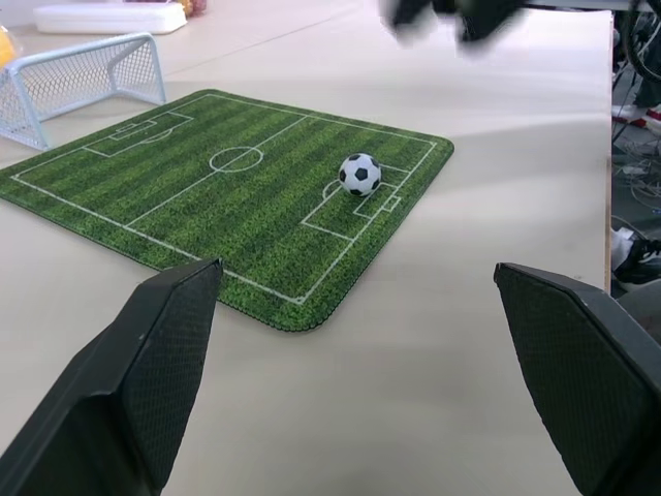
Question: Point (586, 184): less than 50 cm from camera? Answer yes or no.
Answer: Yes

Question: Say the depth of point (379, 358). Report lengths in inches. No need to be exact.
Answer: 5 in

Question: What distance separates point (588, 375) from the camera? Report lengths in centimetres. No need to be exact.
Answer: 7 cm

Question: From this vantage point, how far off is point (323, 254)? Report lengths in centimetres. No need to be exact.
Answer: 18 cm

